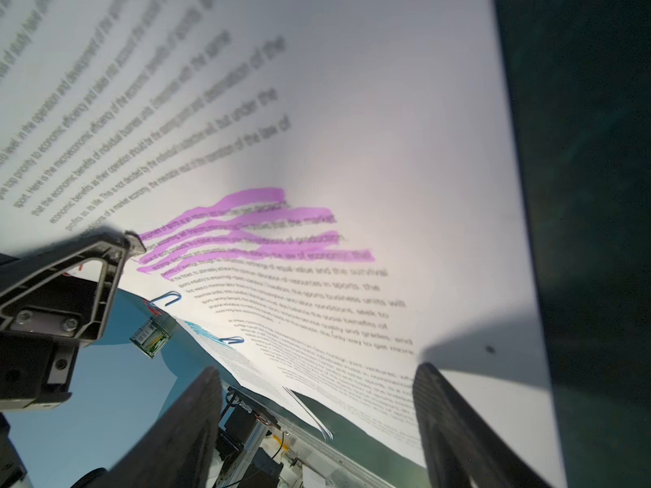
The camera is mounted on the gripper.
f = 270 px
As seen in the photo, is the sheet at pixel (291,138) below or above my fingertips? above
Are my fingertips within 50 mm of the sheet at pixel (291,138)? no
